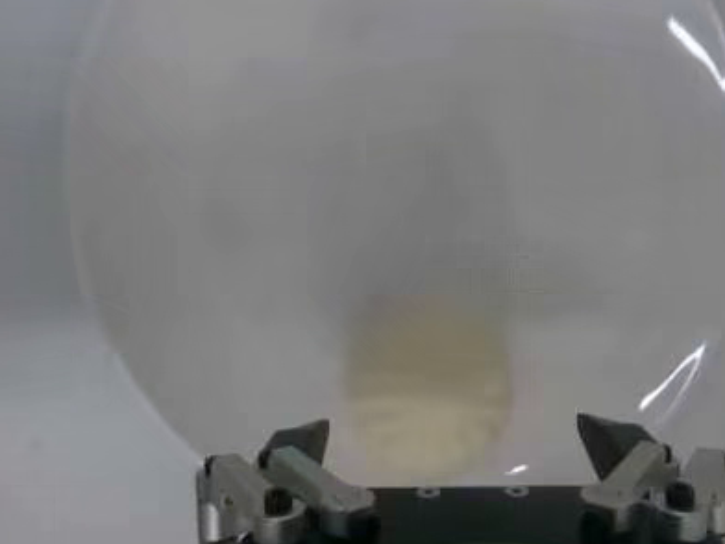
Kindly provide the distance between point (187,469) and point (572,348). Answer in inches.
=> 7.6 in
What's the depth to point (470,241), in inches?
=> 11.4 in
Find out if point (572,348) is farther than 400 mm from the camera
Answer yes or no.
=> No
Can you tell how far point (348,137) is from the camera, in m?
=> 0.276 m
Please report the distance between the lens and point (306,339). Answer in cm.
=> 27.9 cm
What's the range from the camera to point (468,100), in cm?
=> 28.4 cm
